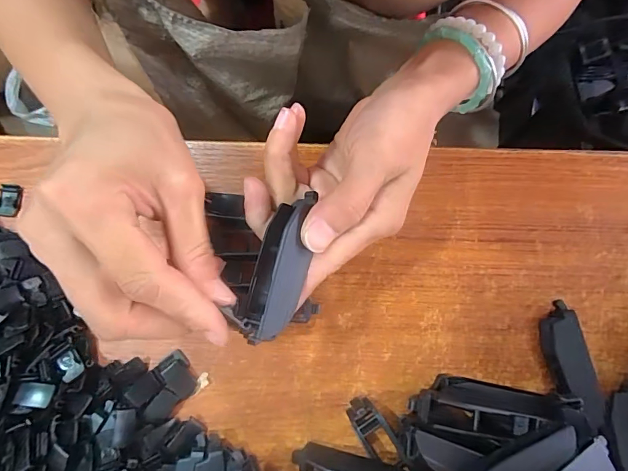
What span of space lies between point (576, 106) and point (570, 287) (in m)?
0.422

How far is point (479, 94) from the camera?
25.7 cm

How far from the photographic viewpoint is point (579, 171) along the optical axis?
0.277m

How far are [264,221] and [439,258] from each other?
126 mm

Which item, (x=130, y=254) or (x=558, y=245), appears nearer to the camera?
(x=130, y=254)

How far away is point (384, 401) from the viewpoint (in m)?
0.248

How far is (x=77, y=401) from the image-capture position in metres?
0.227

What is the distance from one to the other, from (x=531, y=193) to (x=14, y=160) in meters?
0.342

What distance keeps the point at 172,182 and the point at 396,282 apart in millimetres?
155

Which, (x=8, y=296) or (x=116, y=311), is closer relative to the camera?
(x=116, y=311)

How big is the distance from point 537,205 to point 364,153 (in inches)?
6.09

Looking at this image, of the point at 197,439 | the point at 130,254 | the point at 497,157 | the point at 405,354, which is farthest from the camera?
the point at 497,157

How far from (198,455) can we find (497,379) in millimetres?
181

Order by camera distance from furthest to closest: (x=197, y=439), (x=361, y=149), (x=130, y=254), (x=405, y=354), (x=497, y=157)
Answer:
(x=497, y=157), (x=405, y=354), (x=197, y=439), (x=361, y=149), (x=130, y=254)

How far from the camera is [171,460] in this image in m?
0.228

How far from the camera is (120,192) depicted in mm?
143

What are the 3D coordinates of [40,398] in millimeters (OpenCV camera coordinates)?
(-160, 95, 239)

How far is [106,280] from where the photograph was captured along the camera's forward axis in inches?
5.91

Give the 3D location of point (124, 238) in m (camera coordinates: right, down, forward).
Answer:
(-0.066, 0.001, 0.142)

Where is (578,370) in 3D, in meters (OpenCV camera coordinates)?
(0.151, 0.077, 0.233)

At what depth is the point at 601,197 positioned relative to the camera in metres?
0.273

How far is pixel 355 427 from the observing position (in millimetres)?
234
